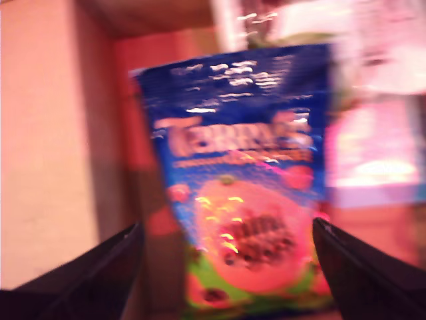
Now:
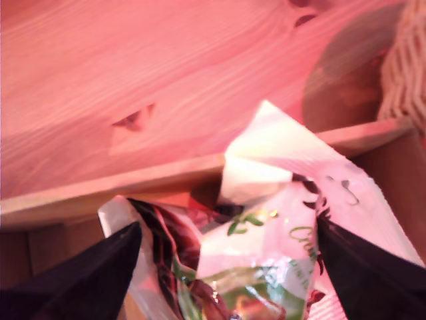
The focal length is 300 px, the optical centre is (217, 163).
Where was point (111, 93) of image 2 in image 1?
out of view
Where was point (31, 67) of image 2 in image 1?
out of view
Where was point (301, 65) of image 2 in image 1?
out of view
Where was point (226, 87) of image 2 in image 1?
out of view
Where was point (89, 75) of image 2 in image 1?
out of view
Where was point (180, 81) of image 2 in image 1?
out of view
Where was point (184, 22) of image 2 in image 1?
out of view
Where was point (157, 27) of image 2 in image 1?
out of view
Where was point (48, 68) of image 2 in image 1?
out of view
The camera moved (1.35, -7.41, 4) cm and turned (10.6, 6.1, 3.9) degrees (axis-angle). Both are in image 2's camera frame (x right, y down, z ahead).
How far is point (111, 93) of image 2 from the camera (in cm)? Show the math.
Match in image 1: out of view, so can't triangulate
Estimated depth ≈ 19.1 cm
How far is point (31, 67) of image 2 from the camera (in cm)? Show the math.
Match in image 1: out of view, so can't triangulate
Estimated depth ≈ 19.2 cm
